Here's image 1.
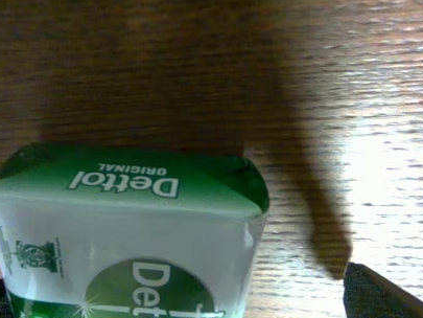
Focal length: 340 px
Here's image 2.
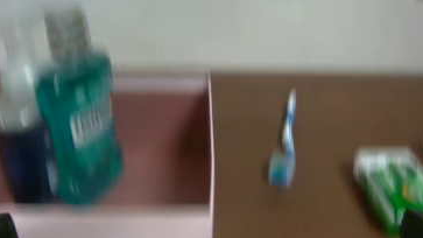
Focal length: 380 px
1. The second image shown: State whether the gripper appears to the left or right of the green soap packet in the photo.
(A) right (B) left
B
